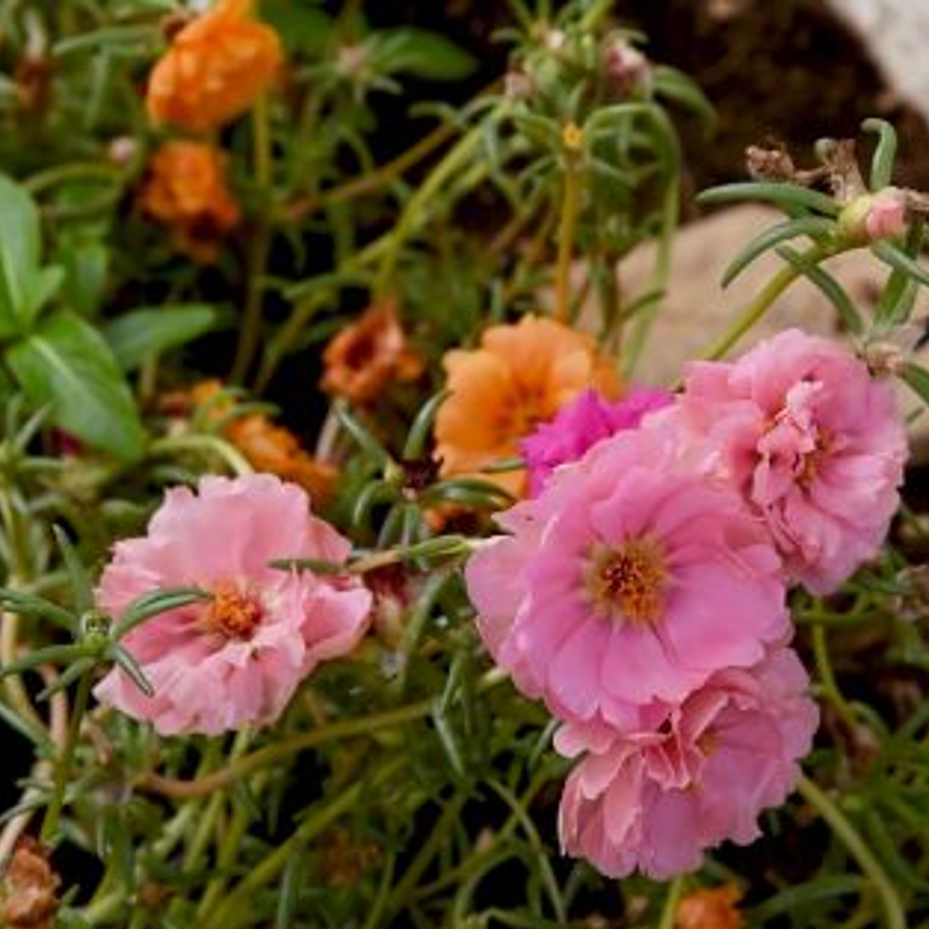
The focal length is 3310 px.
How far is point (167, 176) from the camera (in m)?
0.617
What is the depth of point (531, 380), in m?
0.534
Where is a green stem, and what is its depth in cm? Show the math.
Pixel: (285, 752)
Endpoints: (140, 785), (430, 705)
Size in pixels = √((430 - 140)² + (785 - 705)²) = 301 px
True size ≈ 4.5 cm
Depth = focal length × true size / size in pixels = 3310 × 4.5 / 301 = 49.5 cm
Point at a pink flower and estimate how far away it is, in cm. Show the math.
Pixel: (628, 584)
Endpoints: (483, 640), (764, 528)
Size in pixels = √((764 - 483)² + (640 - 528)²) = 302 px
True size ≈ 3.9 cm
Depth = focal length × true size / size in pixels = 3310 × 3.9 / 302 = 42.7 cm
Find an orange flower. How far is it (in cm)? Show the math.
Pixel: (513, 392)
Endpoints: (439, 460), (587, 335)
Size in pixels = √((587 - 439)² + (460 - 335)²) = 194 px
True size ≈ 3.1 cm
Depth = focal length × true size / size in pixels = 3310 × 3.1 / 194 = 52.9 cm
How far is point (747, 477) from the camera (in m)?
0.433
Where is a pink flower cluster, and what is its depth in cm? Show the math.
Pixel: (687, 593)
Endpoints: (581, 853), (794, 332)
Size in pixels = √((794 - 581)² + (853 - 332)²) = 563 px
True size ≈ 7.3 cm
Depth = focal length × true size / size in pixels = 3310 × 7.3 / 563 = 42.9 cm
